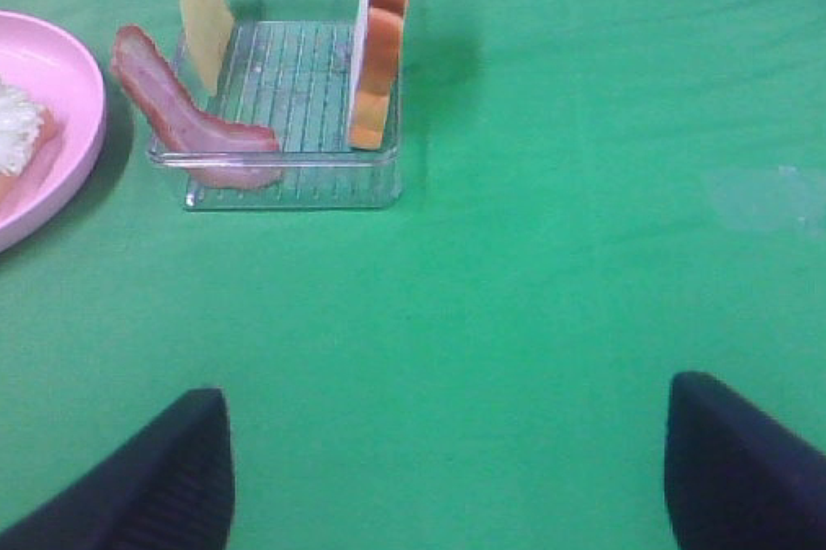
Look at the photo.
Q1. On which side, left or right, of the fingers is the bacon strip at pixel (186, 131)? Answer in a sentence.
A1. Horizontally, the bacon strip at pixel (186, 131) is offset from the gripper to the left.

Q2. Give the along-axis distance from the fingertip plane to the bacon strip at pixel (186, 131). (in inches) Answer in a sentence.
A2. The along-axis distance from the fingertips to the bacon strip at pixel (186, 131) works out to 13.3 inches.

